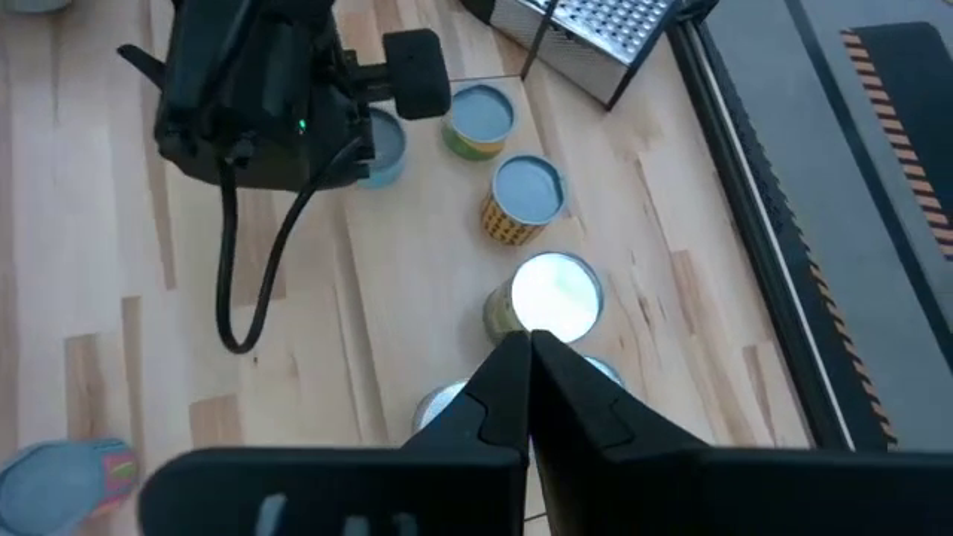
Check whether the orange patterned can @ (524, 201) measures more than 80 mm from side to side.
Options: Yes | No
No
